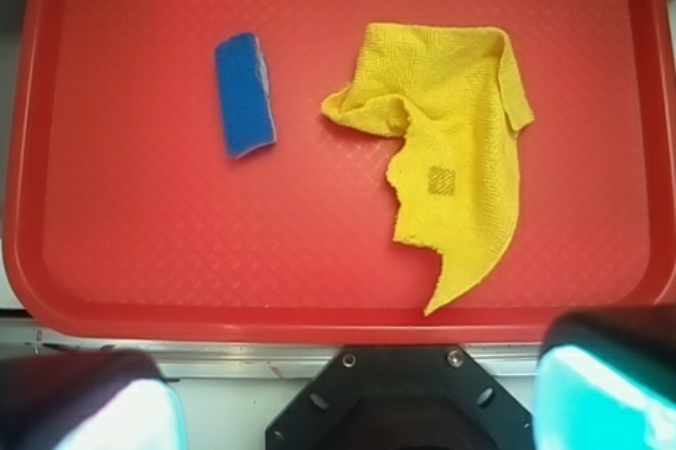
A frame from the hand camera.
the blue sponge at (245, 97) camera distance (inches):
11
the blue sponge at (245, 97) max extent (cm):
7
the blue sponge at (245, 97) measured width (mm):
29
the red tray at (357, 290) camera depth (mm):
284
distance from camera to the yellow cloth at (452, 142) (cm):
28
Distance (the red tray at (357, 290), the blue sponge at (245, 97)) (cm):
13
